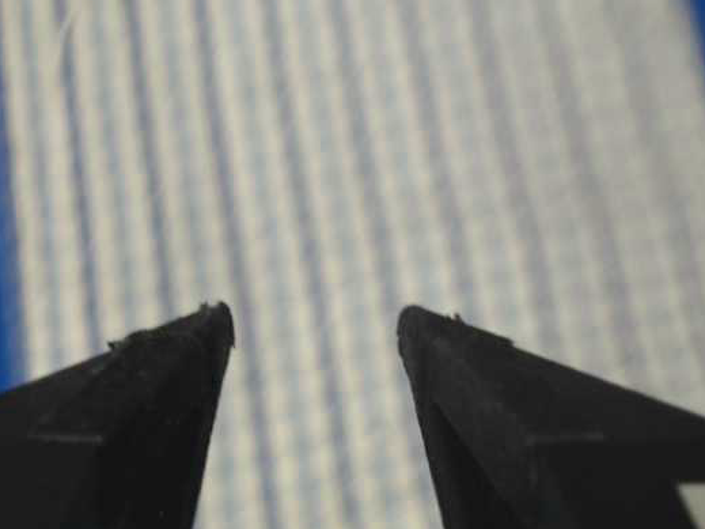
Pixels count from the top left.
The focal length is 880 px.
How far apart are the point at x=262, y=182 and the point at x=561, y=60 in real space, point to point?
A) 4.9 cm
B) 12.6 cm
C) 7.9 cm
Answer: B)
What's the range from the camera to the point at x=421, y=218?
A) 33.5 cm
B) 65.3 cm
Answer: A)
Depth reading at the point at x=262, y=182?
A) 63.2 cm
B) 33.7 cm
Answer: B)
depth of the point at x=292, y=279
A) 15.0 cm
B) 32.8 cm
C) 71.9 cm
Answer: B)
